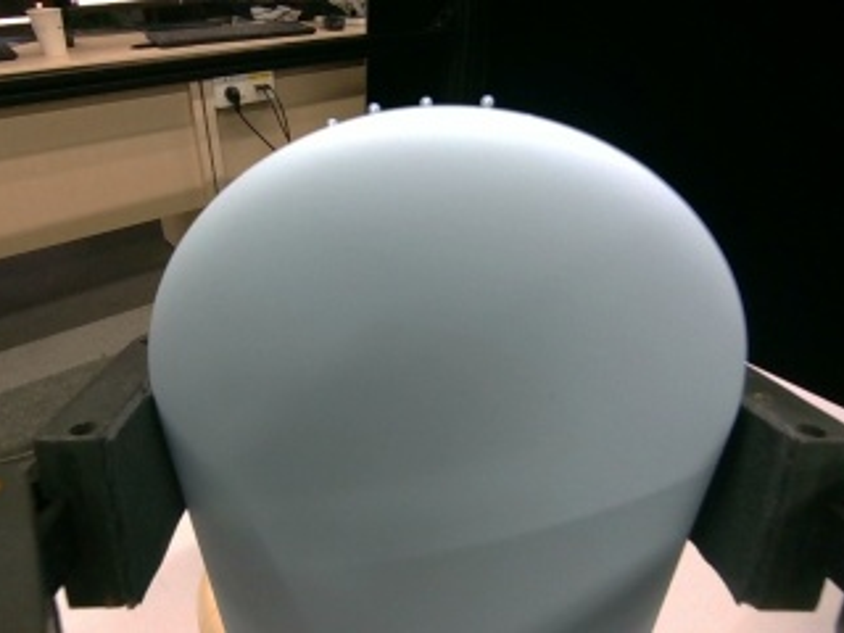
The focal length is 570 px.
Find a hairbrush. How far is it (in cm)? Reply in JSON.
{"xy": [441, 367], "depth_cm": 6.5}
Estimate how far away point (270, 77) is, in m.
1.584
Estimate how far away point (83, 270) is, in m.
2.007
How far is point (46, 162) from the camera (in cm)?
137.0
